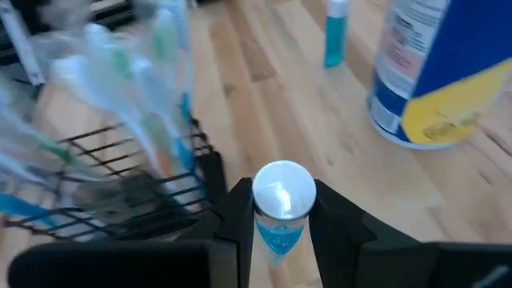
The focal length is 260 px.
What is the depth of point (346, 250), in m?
0.066
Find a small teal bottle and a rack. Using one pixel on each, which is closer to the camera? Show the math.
Small teal bottle: pixel (337, 21), depth ≈ 31.0 cm
Rack: pixel (170, 219), depth ≈ 24.8 cm
Compare the depths: 24.8 < 31.0
Answer: rack
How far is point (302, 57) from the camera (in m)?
0.385
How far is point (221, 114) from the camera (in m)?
0.352
